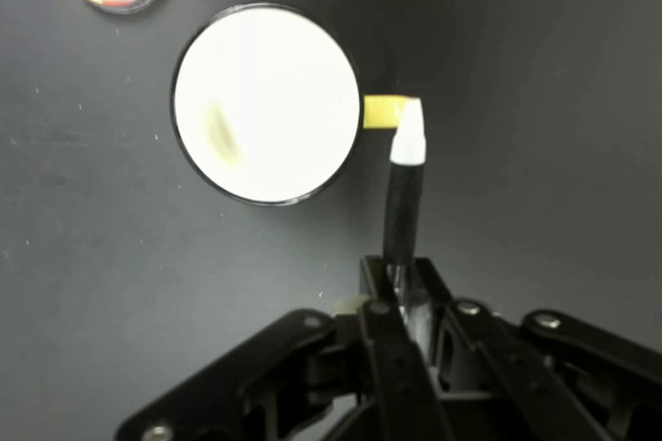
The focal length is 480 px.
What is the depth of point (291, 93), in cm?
23.2
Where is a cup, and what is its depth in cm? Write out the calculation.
Location: (272, 108)
Opposite edges: (190, 41), (341, 168)
Size in the image = √((341 − 190)² + (168 − 41)²) = 197 px
True size ≈ 9.4 cm
Depth = focal length × true size / size in the image = 480 × 9.4 / 197 = 22.9 cm
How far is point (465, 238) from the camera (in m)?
0.340
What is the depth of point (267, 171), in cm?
24.1
